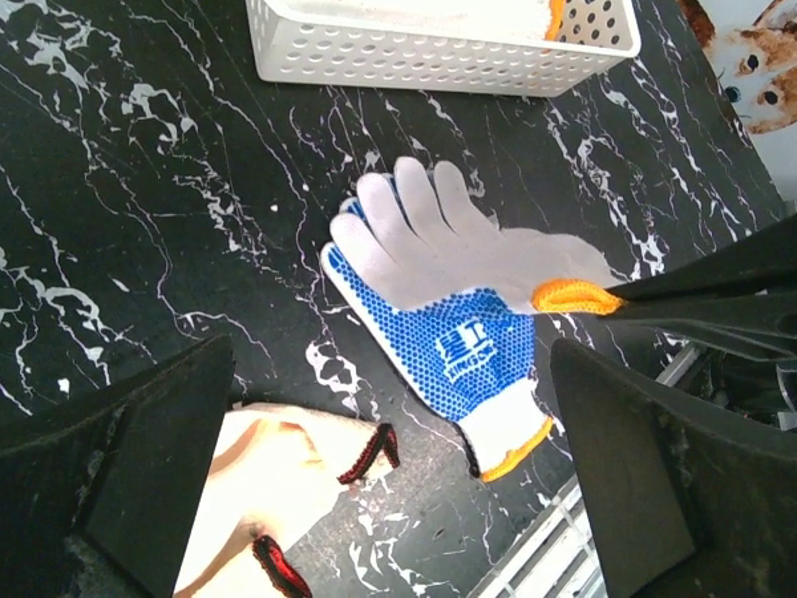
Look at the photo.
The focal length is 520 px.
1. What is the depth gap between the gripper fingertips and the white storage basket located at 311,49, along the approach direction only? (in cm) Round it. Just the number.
23
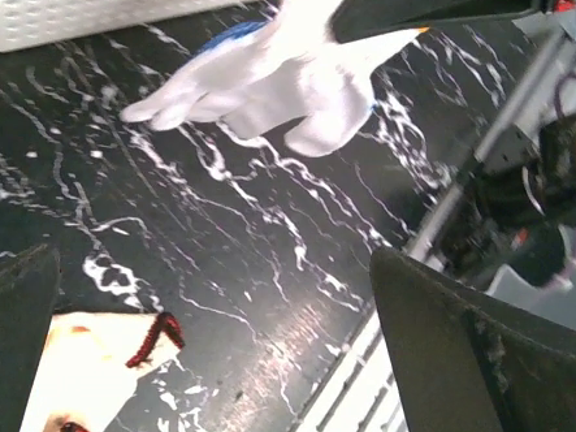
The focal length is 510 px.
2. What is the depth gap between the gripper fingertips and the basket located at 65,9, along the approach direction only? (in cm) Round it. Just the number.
27
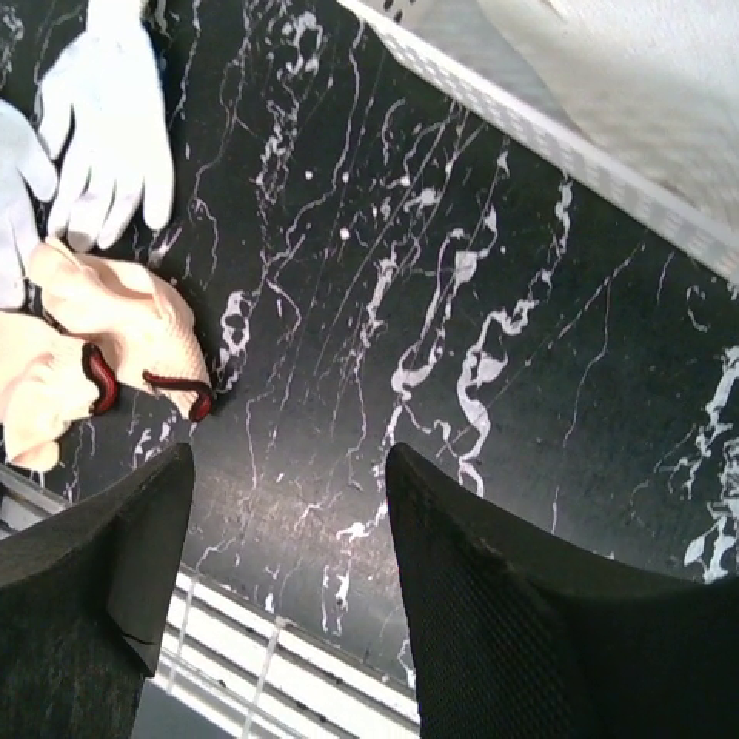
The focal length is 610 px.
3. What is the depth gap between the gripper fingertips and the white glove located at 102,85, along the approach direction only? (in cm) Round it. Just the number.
39
